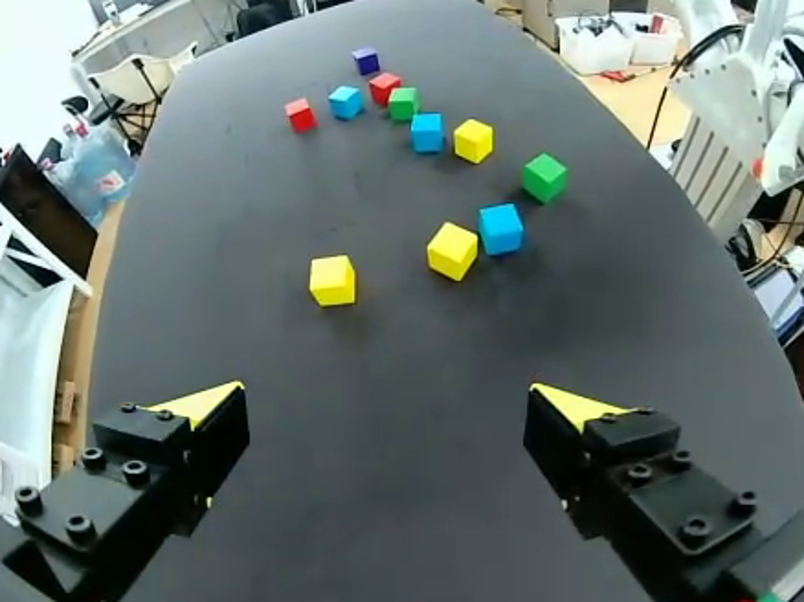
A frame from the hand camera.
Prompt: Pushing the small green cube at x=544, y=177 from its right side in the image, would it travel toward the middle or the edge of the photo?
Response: the middle

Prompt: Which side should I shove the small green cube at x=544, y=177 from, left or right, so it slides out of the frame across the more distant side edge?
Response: right

